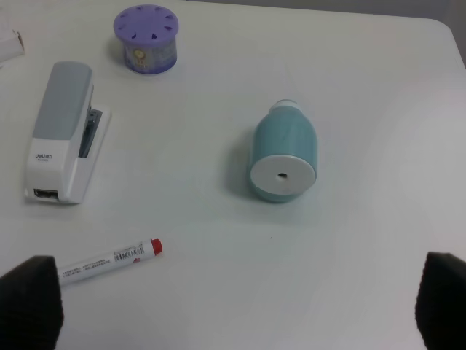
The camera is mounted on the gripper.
Give me the width of the sharpener, please.
(A) 6 cm (B) 9 cm
-> A
longest dimension the sharpener
(A) 20 cm (B) 10 cm
-> B
What distance separates the sharpener from the camera?
(A) 37 cm (B) 263 cm (C) 137 cm (D) 71 cm
-> A
